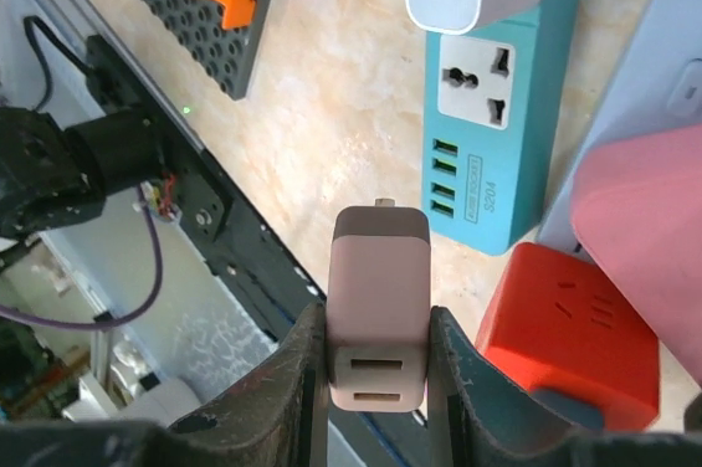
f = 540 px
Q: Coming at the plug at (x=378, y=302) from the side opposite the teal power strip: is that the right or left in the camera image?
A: left
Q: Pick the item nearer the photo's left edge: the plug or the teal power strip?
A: the plug
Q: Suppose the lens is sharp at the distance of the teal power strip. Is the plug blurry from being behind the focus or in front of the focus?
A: in front of the focus
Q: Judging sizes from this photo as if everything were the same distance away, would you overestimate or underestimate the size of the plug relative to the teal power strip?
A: overestimate
